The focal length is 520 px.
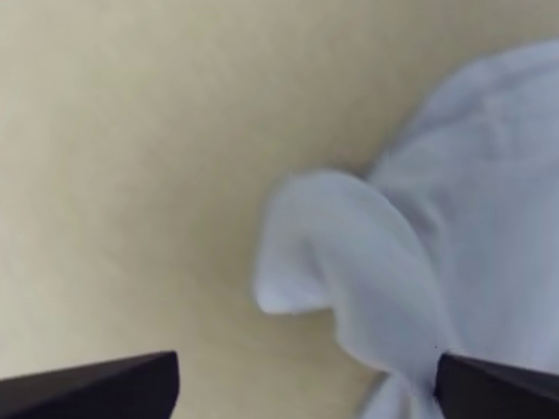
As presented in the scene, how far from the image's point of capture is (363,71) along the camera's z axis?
0.705ft

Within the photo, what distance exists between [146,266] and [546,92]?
0.225m

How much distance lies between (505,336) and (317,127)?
12.6 centimetres

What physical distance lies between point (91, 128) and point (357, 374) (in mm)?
139

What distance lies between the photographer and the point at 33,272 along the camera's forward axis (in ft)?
0.516

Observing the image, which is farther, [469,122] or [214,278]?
[469,122]

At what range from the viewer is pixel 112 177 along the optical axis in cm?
17.0

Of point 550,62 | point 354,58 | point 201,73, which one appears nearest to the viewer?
point 201,73

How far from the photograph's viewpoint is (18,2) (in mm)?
159

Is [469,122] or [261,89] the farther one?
[469,122]

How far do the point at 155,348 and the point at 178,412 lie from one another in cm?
2.5

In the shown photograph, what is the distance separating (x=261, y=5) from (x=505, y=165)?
133 mm

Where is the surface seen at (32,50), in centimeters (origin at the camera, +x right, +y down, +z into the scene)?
(-8.6, -5.6, 16.1)

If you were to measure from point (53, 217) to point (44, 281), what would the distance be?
0.021m

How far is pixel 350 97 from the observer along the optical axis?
0.211 metres

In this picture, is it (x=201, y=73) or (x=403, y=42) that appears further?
(x=403, y=42)

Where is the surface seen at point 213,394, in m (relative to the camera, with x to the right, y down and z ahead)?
(-0.024, 0.066, 0.178)

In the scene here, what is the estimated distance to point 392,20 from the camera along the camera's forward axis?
224 millimetres

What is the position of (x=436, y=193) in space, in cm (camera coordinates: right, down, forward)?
(6.6, -0.7, 21.3)

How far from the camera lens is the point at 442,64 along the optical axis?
23.4 cm

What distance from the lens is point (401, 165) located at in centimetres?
21.2

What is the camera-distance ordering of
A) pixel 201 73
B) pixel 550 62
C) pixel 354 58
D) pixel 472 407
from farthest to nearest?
pixel 550 62 → pixel 354 58 → pixel 201 73 → pixel 472 407

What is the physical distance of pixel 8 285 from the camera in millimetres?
153
